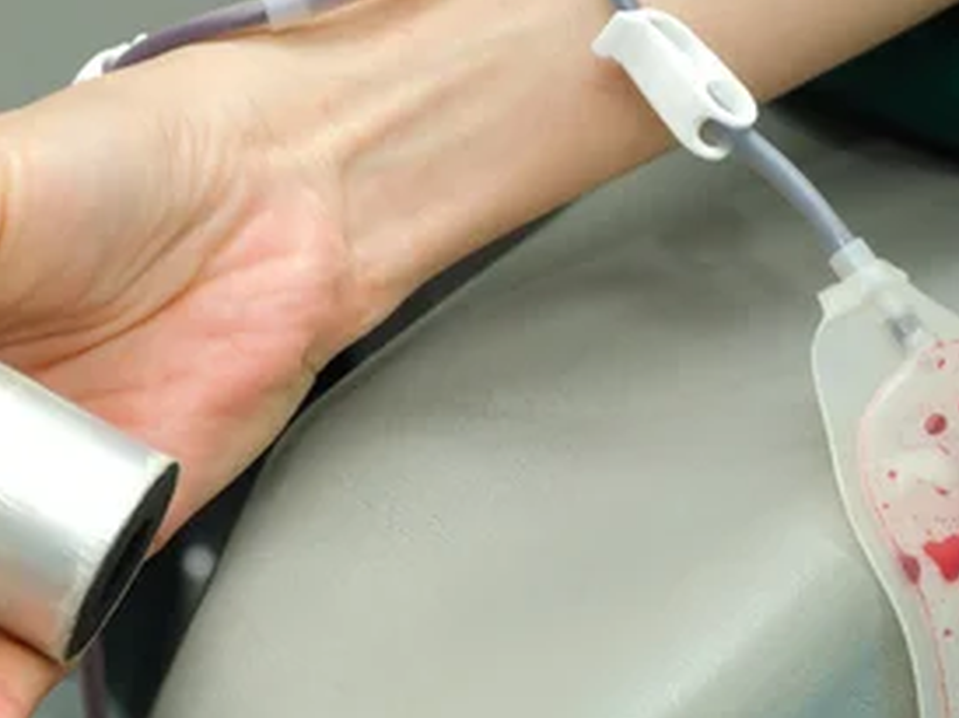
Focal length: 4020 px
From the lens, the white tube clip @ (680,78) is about 76.1 cm away.
